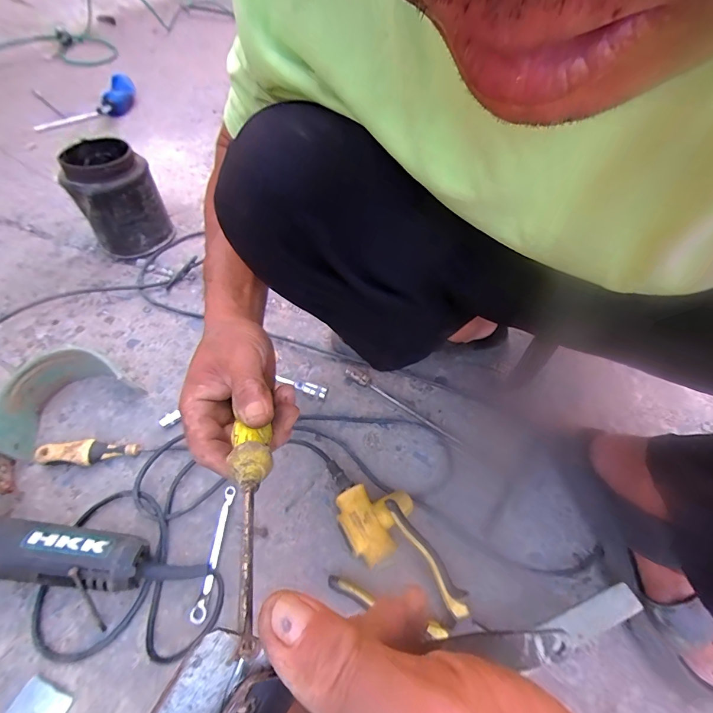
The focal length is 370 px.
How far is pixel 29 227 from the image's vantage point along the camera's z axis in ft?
2.55

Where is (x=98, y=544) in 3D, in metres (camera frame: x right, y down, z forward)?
(-0.266, 0.194, 0.377)

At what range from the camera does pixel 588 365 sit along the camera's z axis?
1.963 ft

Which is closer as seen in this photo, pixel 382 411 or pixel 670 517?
pixel 670 517

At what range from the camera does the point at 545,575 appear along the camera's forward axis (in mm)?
433

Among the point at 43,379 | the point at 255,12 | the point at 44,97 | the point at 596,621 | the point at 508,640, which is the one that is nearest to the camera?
the point at 508,640

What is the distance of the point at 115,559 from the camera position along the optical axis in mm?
369

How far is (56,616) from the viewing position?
389mm

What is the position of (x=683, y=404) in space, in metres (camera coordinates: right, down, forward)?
(0.519, 0.077, 0.581)

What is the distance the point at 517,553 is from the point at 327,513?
0.24 meters

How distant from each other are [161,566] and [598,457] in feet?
1.80

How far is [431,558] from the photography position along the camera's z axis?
0.40 metres

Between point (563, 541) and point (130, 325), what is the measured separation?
2.387ft

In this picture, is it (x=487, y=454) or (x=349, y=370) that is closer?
(x=487, y=454)

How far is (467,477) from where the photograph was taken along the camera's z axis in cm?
49.0

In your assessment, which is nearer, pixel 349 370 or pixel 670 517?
pixel 670 517

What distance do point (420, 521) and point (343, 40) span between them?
18.32 inches

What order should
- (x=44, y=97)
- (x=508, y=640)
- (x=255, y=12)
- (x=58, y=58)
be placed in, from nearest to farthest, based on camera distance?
(x=508, y=640)
(x=255, y=12)
(x=44, y=97)
(x=58, y=58)

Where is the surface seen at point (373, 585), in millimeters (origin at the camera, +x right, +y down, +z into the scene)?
(19, 257, 412)

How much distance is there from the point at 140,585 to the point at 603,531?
21.47 inches

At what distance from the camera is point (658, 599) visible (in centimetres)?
38.0

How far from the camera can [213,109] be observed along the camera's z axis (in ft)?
3.91

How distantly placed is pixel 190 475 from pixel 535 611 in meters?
0.44
